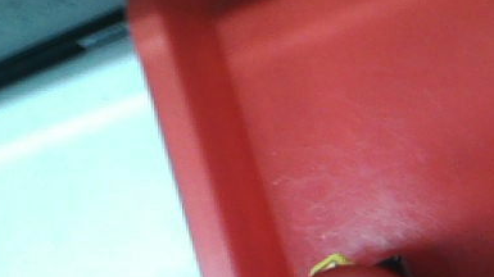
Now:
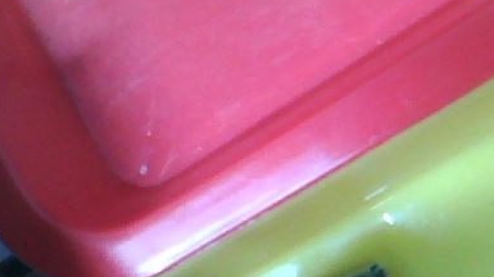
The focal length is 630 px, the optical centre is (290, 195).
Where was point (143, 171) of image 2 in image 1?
out of view
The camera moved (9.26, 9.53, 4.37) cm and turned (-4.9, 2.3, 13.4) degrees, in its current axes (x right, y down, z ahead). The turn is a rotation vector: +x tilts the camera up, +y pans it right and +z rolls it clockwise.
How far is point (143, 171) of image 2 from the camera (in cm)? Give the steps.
Same point in image 1: out of view, so can't triangulate
Estimated depth ~ 18.0 cm
